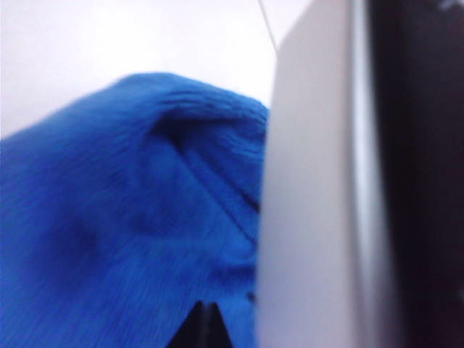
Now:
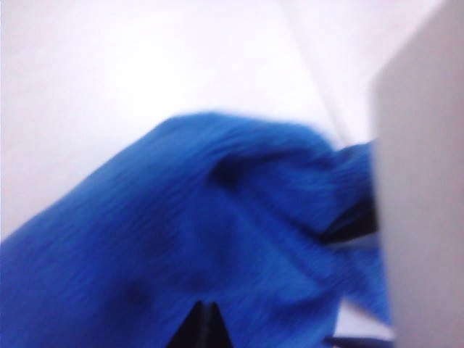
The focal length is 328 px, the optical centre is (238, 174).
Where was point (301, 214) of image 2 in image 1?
[250, 185]
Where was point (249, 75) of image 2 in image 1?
[217, 53]
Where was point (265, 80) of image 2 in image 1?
[233, 60]
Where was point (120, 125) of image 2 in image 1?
[86, 80]
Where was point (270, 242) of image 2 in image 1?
[218, 208]
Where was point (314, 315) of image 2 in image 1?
[252, 280]
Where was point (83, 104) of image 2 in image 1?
[50, 55]
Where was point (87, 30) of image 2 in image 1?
out of view
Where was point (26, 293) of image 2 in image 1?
out of view
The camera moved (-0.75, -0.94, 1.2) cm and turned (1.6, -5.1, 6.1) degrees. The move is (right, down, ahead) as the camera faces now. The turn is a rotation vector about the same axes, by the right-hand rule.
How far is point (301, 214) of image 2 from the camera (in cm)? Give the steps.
Match in image 1: (250, 185)
Lens distortion: small
With the camera's turn undone = (250, 185) rotated by (-1.6, 5.1, -6.1) degrees = (281, 191)
Disparity in y = 191 − 214 = -23 px
Pixels from centre = 191 − 174 = 17 px
Depth = (focal length × move down − pixels from centre × move ahead) / disparity = (328 × (-0.94) − 17 × 1.2) / (-23) = (-308.32 − 20.4) / (-23) = -328.72 / (-23) = 14.3 cm
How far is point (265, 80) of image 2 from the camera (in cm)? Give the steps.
Match in image 1: (233, 60)
Lens distortion: small
With the camera's turn undone = (233, 60) rotated by (-1.6, 5.1, -6.1) degrees = (251, 70)
Disparity in x = 251 − 265 = -14 px
Pixels from centre = 251 − 238 = 13 px
Depth = (focal length × move right − pixels from centre × move ahead) / disparity = (328 × (-0.75) − 13 × 1.2) / (-14) = (-246 − 15.6) / (-14) = -261.6 / (-14) = 18.7 cm
